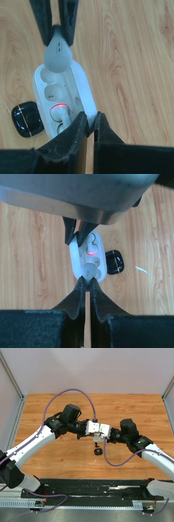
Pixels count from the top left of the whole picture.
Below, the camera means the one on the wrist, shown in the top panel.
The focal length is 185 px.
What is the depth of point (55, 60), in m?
0.106
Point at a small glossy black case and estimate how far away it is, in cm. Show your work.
Location: (27, 118)
Edges: (21, 103), (32, 136)
Apparent size = sqrt((32 - 21)^2 + (136 - 103)^2) = 35 px
True size ≈ 5.2 cm
Distance from the camera = focal length * true size / apparent size = 185 * 5.2 / 35 = 27.5 cm
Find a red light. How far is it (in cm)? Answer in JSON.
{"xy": [60, 104], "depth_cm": 14.6}
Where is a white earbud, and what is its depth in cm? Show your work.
Location: (55, 55)
Edges: (47, 46), (72, 54)
Apparent size = sqrt((72 - 47)^2 + (54 - 46)^2) = 26 px
True size ≈ 1.5 cm
Distance from the camera = focal length * true size / apparent size = 185 * 1.5 / 26 = 10.7 cm
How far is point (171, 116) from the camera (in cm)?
43.9
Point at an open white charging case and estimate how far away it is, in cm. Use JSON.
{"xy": [83, 85], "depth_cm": 14.1}
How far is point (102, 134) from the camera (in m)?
0.095
